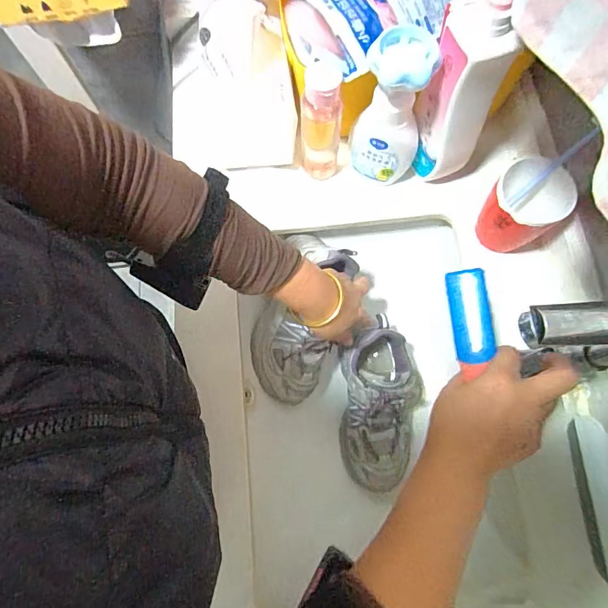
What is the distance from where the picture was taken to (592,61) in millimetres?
262

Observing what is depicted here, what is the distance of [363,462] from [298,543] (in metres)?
0.124

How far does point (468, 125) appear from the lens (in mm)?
469

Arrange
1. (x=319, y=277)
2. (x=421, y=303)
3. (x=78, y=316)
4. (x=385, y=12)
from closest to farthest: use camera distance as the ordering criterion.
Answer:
(x=78, y=316)
(x=319, y=277)
(x=385, y=12)
(x=421, y=303)

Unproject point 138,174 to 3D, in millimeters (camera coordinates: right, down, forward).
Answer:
(-115, -90, 292)

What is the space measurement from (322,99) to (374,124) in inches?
3.26

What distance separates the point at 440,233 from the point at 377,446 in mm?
305

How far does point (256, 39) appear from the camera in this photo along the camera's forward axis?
1.625 feet

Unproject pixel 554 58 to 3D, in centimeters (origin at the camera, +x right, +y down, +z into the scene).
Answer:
(16.7, -16.4, 28.0)

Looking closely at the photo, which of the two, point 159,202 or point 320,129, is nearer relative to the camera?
point 159,202

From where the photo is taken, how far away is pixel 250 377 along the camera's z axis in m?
0.544

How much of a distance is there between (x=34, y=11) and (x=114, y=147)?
1.231ft

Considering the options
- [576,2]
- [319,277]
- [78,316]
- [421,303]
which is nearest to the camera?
[78,316]

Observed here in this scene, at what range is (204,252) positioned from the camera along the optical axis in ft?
1.211

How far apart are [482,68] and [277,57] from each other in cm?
24.2

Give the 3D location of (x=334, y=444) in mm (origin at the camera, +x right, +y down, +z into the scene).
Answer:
(43, 197, 588)

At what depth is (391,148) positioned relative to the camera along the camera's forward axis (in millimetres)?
506

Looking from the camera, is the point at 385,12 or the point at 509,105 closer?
the point at 385,12

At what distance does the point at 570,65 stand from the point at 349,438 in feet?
1.474

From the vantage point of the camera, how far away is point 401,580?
263mm

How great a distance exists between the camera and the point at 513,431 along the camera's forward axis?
32.5 centimetres

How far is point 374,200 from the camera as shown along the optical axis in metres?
0.584

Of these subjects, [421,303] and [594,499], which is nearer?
[594,499]
